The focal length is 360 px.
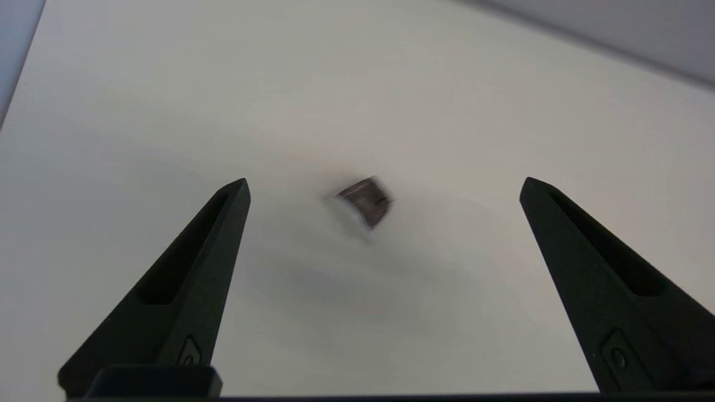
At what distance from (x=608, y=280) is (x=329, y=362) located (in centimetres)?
17.8

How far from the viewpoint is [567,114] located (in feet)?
0.738

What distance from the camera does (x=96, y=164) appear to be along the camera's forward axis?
0.220 m

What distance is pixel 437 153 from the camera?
22.3 cm

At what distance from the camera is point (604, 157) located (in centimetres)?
22.5

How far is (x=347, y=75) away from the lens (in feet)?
0.732

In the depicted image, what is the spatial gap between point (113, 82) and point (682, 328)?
0.282m

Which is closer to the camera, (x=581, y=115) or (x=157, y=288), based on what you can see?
(x=157, y=288)

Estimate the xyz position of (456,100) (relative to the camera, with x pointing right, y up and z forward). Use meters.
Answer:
(0.058, 0.066, 0.224)

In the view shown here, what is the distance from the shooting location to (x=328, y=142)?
0.222 m

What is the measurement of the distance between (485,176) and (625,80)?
4.29 inches

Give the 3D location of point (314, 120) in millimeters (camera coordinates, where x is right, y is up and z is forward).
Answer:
(-30, 52, 222)

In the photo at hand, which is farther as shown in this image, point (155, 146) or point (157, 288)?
point (155, 146)

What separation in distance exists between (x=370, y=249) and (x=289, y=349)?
3.09 inches

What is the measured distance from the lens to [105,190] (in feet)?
0.720

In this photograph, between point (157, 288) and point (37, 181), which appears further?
point (37, 181)

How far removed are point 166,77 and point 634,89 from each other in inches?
11.54

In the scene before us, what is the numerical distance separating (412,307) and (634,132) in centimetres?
17.8

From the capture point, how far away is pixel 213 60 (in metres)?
0.222

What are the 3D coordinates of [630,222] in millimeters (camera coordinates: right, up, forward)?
(168, -10, 224)

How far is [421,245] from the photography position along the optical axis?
22.2cm
